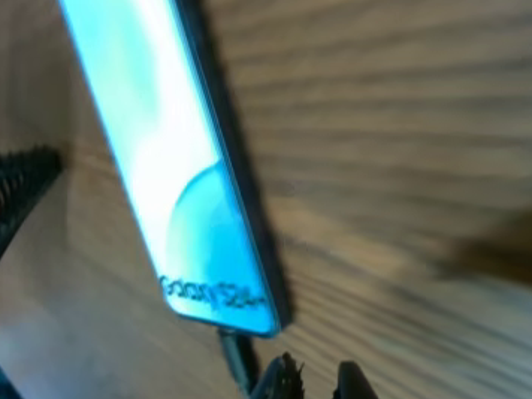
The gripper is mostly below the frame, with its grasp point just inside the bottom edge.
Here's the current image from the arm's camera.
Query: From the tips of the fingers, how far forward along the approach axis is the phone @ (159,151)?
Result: Around 3.2 in forward.
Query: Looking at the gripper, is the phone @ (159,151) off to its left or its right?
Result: The phone @ (159,151)? left.
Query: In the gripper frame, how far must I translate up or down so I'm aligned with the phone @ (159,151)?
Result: You'd move 0.8 in up.
